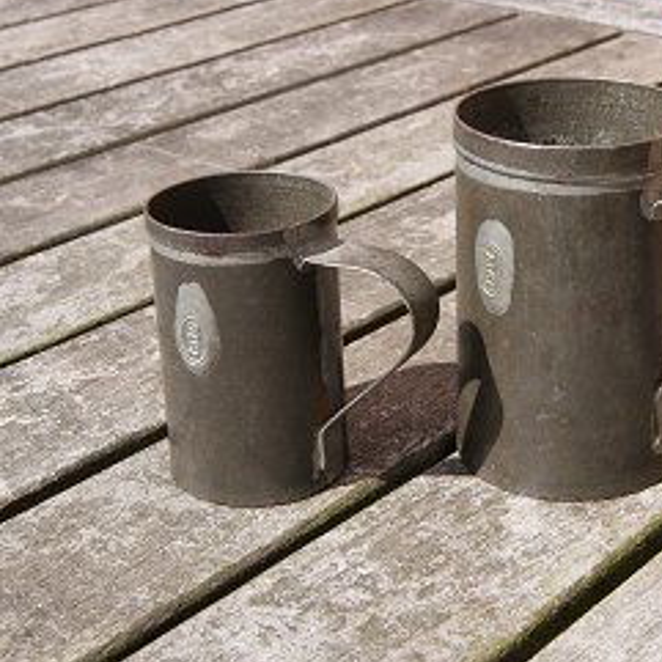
The depth of point (42, 81) exceeds that of the short pewter mug near (580, 284) by 562 millimetres.
In camera coordinates, the mug rim near (575, 155) has a depth of 913 millimetres.
The 3D distance between the mug rim near (575, 155) and the oval label on mug near (495, 265) comes to 59 millimetres.
In the comparison between the oval label on mug near (495, 265) and point (402, 207), the closer to the camera is the oval label on mug near (495, 265).
The z-distance from the camera to point (92, 498) is 967 millimetres.
The camera sees point (311, 105) at a depth of 1437 millimetres.
A straight line from point (92, 498) to the short pewter mug near (580, 284) would be 209 millimetres long.
